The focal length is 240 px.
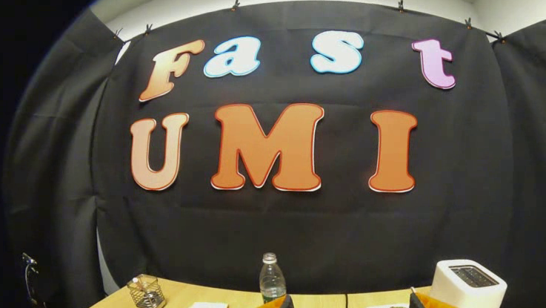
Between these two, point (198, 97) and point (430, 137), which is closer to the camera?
point (430, 137)

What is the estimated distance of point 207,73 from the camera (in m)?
0.864

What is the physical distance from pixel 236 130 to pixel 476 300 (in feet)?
2.714

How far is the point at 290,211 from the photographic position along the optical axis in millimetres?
718

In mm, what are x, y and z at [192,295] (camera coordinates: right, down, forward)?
(-304, 478, 612)

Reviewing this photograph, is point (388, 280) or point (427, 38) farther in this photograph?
point (427, 38)

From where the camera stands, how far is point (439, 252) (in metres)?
0.608

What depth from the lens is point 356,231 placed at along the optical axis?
673mm

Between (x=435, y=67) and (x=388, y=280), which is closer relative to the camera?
(x=388, y=280)

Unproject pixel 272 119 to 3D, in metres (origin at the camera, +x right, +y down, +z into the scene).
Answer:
(-0.007, -0.126, 0.774)

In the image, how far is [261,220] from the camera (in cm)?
73.1

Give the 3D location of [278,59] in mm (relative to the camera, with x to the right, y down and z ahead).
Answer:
(-5, -398, 820)

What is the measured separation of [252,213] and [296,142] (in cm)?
28.7

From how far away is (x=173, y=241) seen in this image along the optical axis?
2.607 ft

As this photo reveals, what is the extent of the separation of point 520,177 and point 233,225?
1.137 m

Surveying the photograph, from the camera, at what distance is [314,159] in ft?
2.389

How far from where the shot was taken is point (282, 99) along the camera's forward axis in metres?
0.781

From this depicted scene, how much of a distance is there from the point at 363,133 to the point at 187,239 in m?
0.735

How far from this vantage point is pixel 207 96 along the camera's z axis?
83.8 cm

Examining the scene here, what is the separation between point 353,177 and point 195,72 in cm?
76.3

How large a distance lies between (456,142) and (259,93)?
72.3 centimetres
